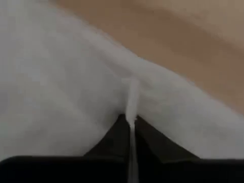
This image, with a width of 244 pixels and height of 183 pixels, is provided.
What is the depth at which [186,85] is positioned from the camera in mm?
110

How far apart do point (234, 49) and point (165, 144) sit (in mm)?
85

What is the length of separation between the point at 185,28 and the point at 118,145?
0.092 m

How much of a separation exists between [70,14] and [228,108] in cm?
12.9

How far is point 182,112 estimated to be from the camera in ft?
0.353

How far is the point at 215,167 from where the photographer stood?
1.37 inches

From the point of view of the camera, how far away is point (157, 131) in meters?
0.079

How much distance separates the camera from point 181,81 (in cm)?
11.0

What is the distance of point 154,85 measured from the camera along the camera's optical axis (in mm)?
110

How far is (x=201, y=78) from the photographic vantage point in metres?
0.110

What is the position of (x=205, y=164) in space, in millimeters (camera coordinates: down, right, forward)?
(15, 17, 35)

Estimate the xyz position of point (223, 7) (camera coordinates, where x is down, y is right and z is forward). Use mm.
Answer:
(-56, 68, 112)

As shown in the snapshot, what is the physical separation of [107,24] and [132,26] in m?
0.018

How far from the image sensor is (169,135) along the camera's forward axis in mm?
106
